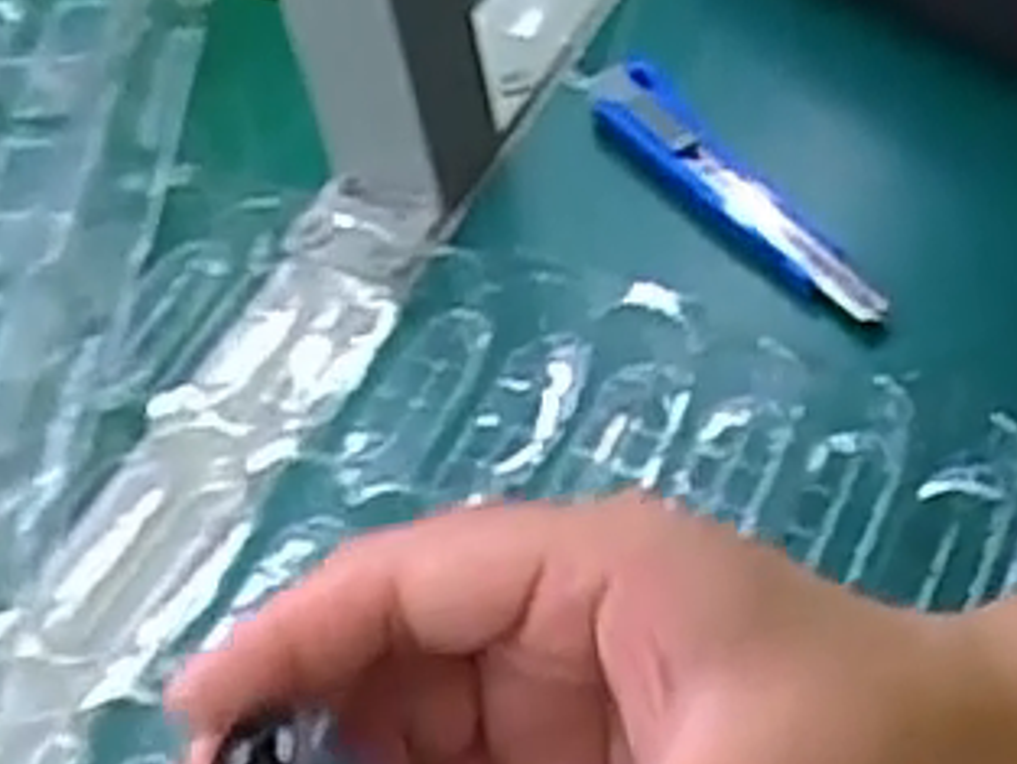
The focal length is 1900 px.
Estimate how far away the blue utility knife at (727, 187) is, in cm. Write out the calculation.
Edge pixels: (601, 70), (865, 333)
Real size across the line of sight ≈ 11.7 cm
Apparent size = √((865 - 601)² + (333 - 70)²) = 373 px
Depth = focal length · real size / apparent size = 1900 · 11.7 / 373 = 59.6 cm
